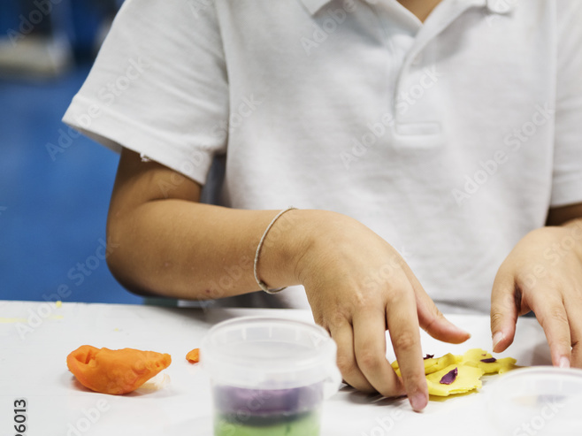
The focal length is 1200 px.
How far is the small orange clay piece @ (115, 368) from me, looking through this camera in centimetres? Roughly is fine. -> 65
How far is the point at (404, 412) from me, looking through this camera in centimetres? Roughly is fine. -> 66
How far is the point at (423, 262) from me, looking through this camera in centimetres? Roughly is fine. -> 87
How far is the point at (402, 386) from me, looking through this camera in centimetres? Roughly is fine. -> 67
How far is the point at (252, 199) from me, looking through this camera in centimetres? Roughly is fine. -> 85
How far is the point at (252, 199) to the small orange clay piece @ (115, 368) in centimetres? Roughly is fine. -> 23
